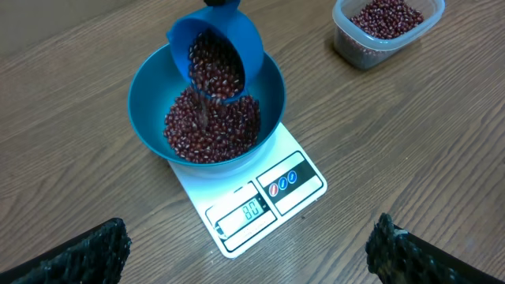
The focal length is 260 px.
**how to center the jaws on the blue scoop at [222, 19]? left or right, up or down, how much
(Unit: cm) Digits only. Count left and up as positive.**
(+2.6, +7.1)

**pointing at the bowl at [158, 83]: required horizontal and vertical move
(Unit: cm) Digits only. Positive means left and up.**
(+11.4, +0.0)

**Estimate the camera's range to the scale at [248, 198]. (Unit: cm) Digits only.**
30.9

**Robot self-check: advance 30cm in gripper direction; still short of the blue scoop at [222, 19]? (Y/N)**
N

**Ignoring left-right and up-down, how far ahead of the fingers along the gripper's axis is the bowl at [158, 83] (cm)? Digits only.**
24.0

